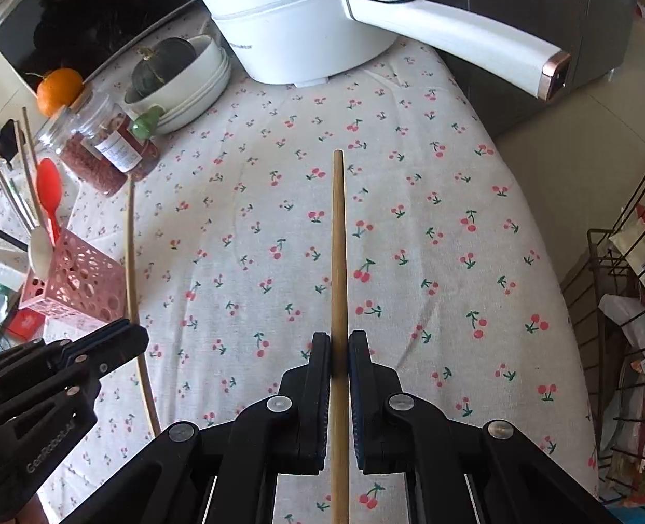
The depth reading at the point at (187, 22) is 43.7 centimeters.
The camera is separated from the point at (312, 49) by 28.6 centimeters.
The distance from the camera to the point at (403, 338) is 19.7 centimeters.
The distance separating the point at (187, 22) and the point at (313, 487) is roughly 69.9 centimeters.
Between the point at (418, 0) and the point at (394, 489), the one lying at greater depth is the point at (418, 0).
